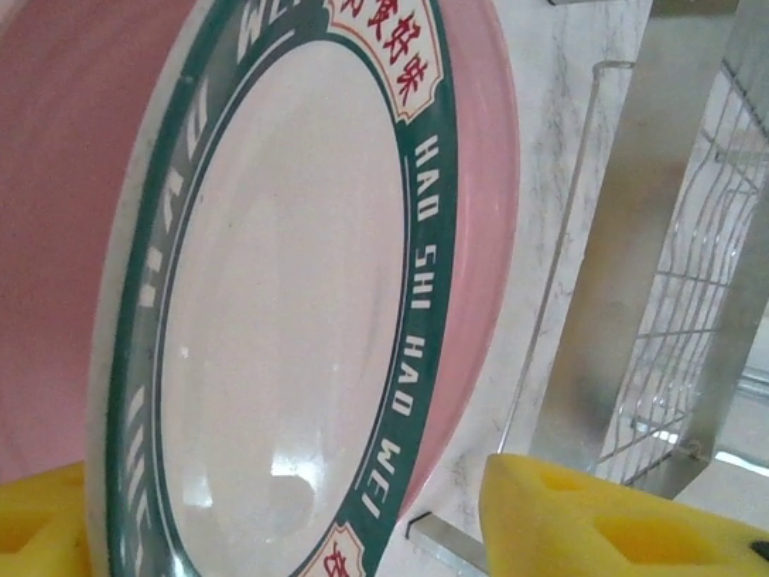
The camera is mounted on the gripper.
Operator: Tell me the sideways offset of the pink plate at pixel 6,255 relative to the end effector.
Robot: Left 69 millimetres
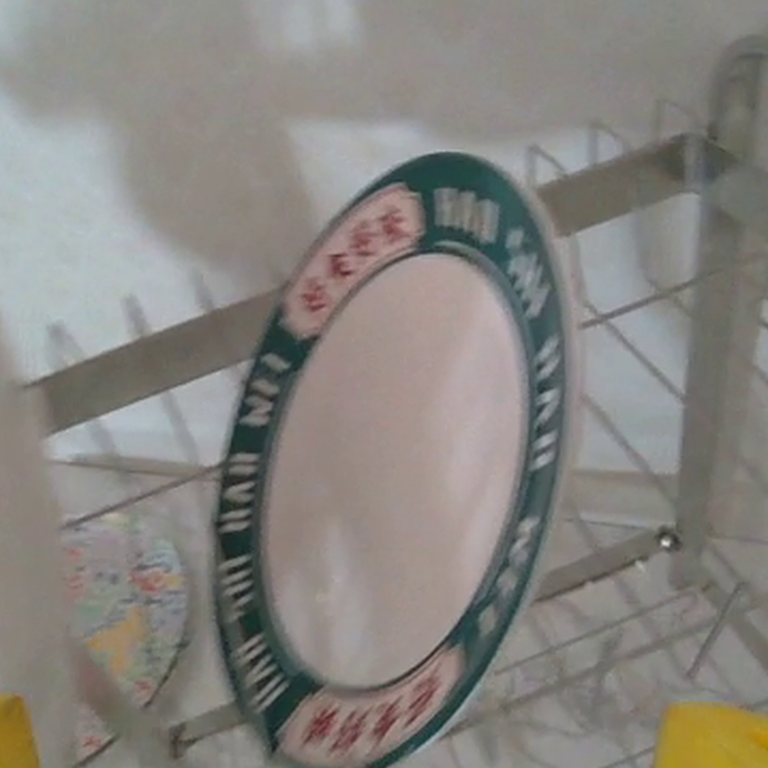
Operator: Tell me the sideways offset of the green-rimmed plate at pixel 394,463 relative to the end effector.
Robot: Right 14 millimetres
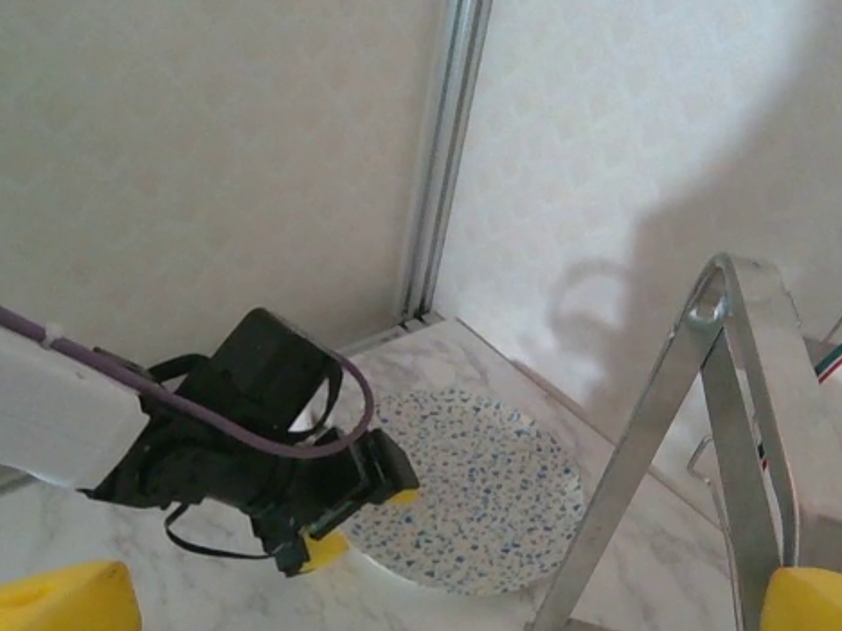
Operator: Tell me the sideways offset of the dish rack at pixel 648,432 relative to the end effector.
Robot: Right 107 millimetres
